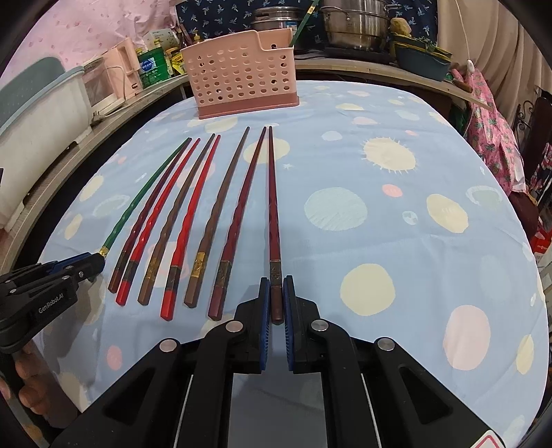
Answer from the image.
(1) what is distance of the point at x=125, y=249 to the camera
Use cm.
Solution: approx. 16.4 cm
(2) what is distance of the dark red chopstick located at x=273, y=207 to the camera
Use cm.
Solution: approx. 17.0 cm
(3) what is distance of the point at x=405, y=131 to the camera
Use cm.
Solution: approx. 23.6 cm
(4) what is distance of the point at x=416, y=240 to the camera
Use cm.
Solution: approx. 13.2 cm
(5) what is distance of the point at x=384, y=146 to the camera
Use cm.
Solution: approx. 21.4 cm
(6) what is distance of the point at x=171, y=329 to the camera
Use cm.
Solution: approx. 11.6 cm
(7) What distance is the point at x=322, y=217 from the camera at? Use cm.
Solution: approx. 15.9 cm
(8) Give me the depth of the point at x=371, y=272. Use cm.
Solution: approx. 12.4 cm
